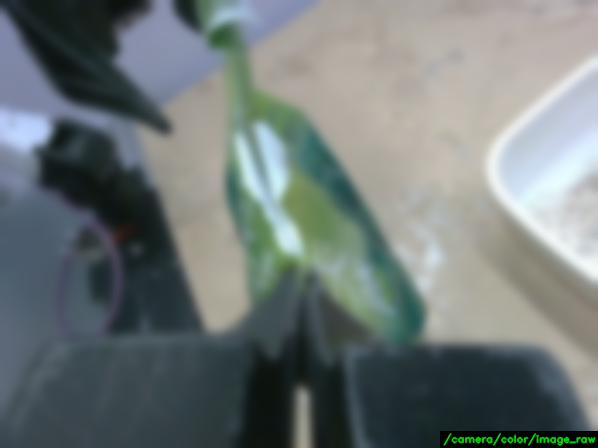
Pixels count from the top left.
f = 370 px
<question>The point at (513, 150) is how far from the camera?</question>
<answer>~308 mm.</answer>
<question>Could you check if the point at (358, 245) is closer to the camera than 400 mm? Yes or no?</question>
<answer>Yes.</answer>
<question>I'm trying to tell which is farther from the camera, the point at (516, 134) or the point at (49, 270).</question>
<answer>The point at (49, 270).</answer>
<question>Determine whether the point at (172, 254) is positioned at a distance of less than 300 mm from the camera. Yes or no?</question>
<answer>No.</answer>
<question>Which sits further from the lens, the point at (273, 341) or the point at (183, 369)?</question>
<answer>The point at (273, 341).</answer>
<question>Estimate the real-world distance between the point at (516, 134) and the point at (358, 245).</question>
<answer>~204 mm.</answer>
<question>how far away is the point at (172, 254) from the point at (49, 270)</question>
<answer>~217 mm.</answer>
